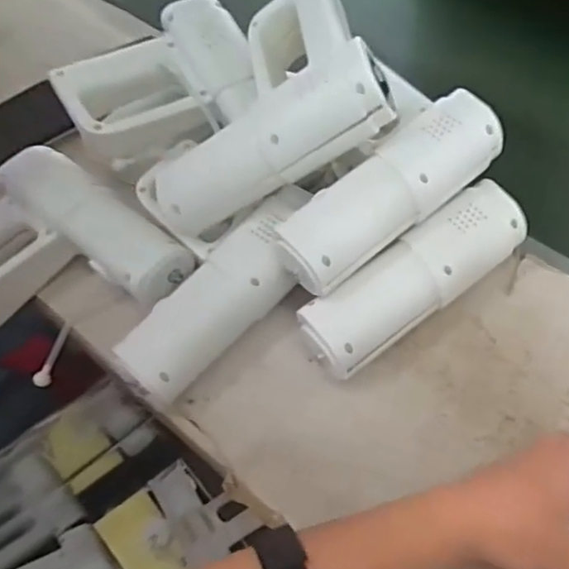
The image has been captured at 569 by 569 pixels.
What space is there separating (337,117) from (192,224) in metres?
0.159

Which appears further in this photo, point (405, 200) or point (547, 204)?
point (547, 204)

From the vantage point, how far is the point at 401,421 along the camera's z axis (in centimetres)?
48.6

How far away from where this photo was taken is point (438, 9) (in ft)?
2.965

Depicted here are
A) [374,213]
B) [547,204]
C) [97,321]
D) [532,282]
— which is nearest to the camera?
[374,213]

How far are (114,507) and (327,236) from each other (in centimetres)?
84.6

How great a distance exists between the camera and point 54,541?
3.531ft

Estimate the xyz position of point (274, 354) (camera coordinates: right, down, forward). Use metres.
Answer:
(-0.007, 0.062, 0.532)

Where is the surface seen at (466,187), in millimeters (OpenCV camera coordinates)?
(161, -85, 519)

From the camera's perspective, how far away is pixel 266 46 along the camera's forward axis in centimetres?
57.2

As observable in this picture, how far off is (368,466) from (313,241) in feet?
0.598

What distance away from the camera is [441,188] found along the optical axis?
49.4cm

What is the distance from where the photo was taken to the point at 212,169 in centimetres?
54.3

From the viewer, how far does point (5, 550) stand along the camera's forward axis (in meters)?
1.034

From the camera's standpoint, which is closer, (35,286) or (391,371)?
(391,371)

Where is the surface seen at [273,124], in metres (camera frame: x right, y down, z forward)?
(-0.007, -0.128, 0.495)

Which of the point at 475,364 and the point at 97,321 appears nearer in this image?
the point at 475,364

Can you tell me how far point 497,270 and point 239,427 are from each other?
0.868 ft

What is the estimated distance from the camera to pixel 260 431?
49.6 centimetres

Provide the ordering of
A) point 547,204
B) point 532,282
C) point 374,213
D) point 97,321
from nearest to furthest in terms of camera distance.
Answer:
point 374,213
point 532,282
point 97,321
point 547,204

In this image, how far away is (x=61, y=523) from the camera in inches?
42.55

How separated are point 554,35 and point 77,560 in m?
1.145

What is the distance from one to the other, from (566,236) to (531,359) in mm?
368
